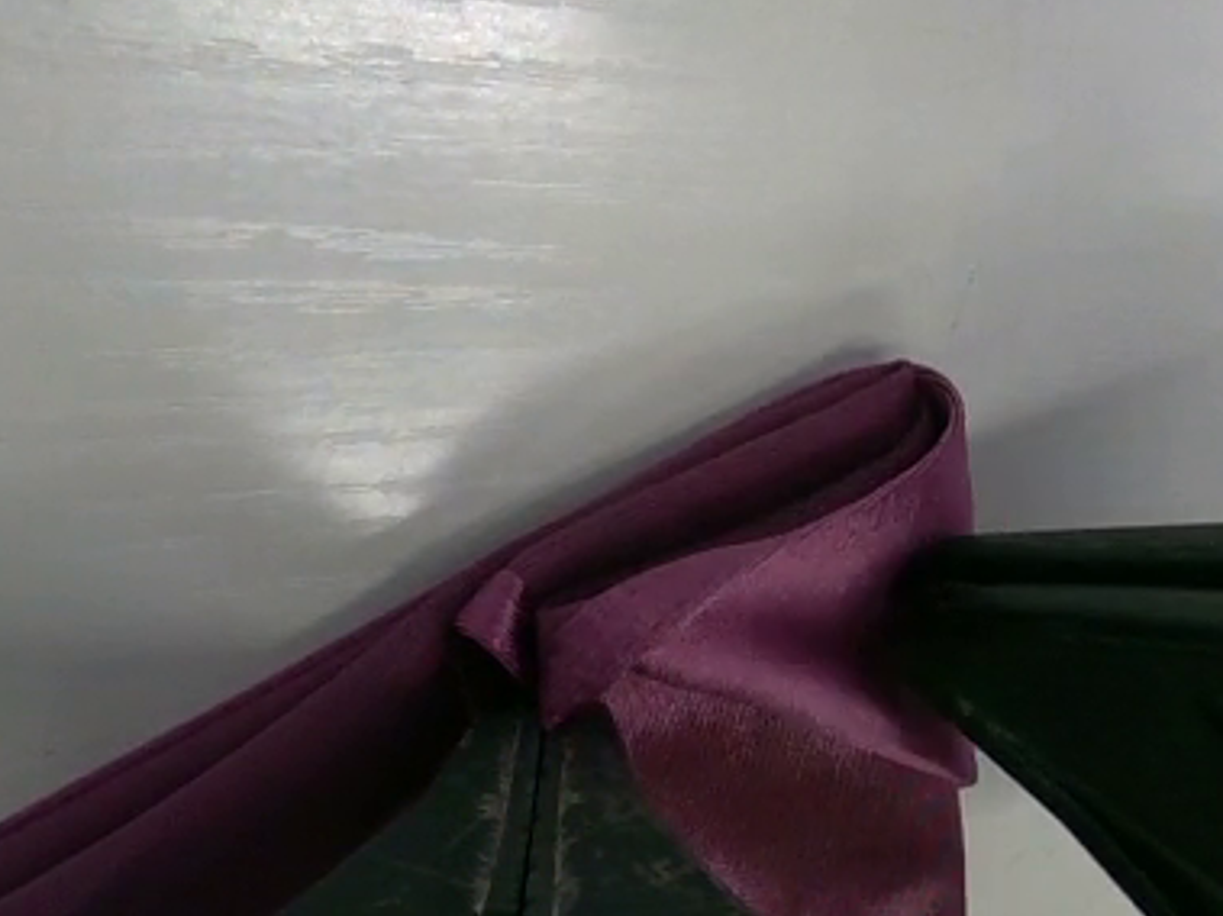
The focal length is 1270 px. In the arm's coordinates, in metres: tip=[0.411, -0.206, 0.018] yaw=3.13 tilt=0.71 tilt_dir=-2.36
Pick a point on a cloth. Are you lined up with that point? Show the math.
Cloth: pixel (701, 607)
Spot straight below the gripper: (523, 693)
Offset right in the image ≈ 0.013 m
Offset up in the image ≈ 0.015 m
Image right, in the arm's axes = (cos(yaw), sin(yaw)) = (cos(3.13), sin(3.13)) = (-1.000, 0.012)
Image up, in the arm's axes = (-sin(yaw), cos(yaw)) = (-0.012, -1.000)
Move = offset right × image right + offset up × image up = 0.013 × (-1.000, 0.012) + 0.015 × (-0.012, -1.000) = (-0.013, -0.015) m
New position = tip + move = (0.411, -0.206) + (-0.013, -0.015) = (0.398, -0.221) m
Distance to move = √((-0.013)² + (-0.015)²) = 0.01985 m
Lined up (within 0.02 m)? 0.01985 < 0.02, so yes
